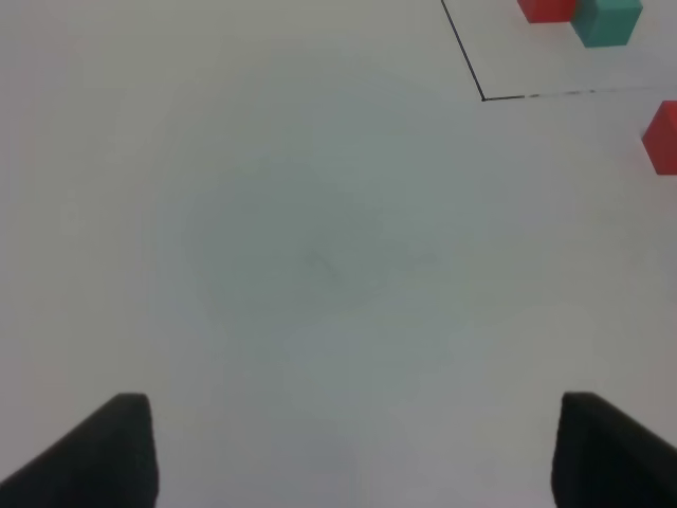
In the gripper's forward direction, the gap from the tips to the red block near 659,140 measures 0.37 m.
Relative to the jaws, the side-to-side position of the red block near 659,140 is 0.23 m right.
